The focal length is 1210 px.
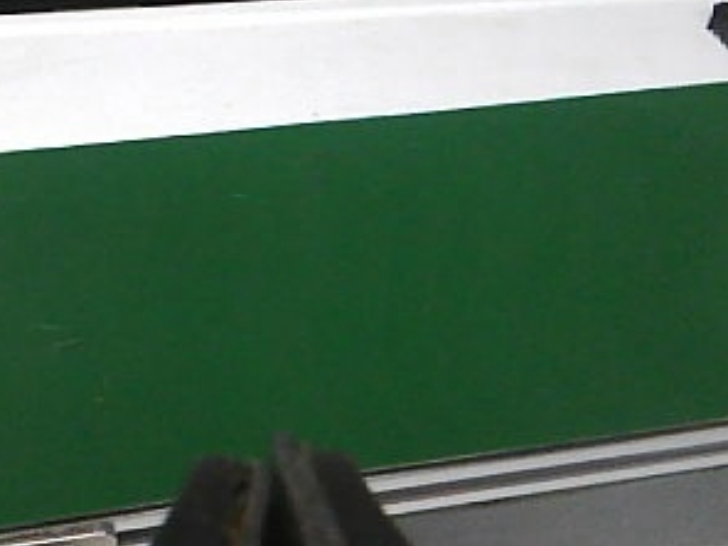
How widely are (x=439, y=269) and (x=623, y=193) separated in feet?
0.264

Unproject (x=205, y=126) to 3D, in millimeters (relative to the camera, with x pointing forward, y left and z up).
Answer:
(541, 71, 66)

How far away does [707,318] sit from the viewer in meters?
0.397

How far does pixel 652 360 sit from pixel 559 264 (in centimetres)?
4.5

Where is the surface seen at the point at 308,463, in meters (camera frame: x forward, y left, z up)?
(0.108, 0.005, -0.017)

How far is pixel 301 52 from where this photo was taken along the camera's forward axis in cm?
58.6

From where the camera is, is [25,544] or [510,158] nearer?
[25,544]

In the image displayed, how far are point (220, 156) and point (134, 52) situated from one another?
17.1 cm

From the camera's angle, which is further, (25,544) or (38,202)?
(38,202)

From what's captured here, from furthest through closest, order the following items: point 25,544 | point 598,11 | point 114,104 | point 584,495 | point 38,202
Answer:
point 598,11, point 114,104, point 38,202, point 584,495, point 25,544

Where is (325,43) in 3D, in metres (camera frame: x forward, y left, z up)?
(0.594, 0.019, 0.113)

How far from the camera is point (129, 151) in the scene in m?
0.419

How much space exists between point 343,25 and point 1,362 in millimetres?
312

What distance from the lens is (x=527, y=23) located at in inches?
24.62

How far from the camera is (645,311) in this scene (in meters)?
0.395

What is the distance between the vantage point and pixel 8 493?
319 millimetres

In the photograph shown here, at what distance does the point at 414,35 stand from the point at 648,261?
0.236 metres

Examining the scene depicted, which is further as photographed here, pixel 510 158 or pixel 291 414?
pixel 510 158

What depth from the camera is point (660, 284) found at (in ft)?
1.328

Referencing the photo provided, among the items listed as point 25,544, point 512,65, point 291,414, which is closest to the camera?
point 25,544

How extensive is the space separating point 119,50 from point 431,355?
10.81 inches

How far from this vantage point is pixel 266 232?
40.0 centimetres

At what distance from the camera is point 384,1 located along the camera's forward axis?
624 millimetres
